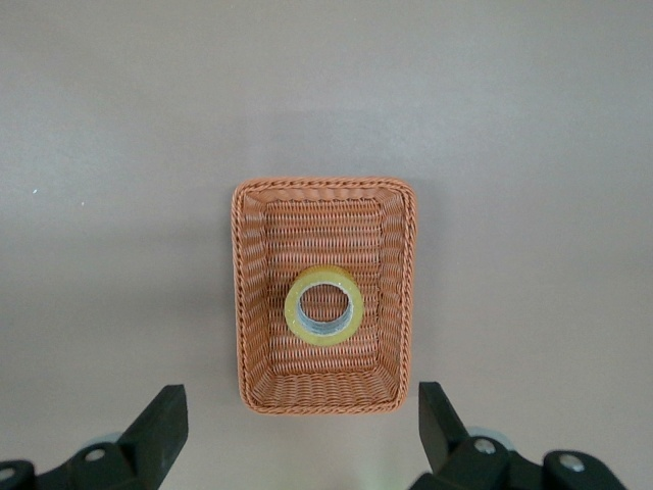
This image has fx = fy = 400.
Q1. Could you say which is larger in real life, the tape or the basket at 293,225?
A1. the basket

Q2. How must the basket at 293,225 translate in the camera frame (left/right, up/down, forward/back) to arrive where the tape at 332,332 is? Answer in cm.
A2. 6 cm to the right, then 16 cm down, then 1 cm back

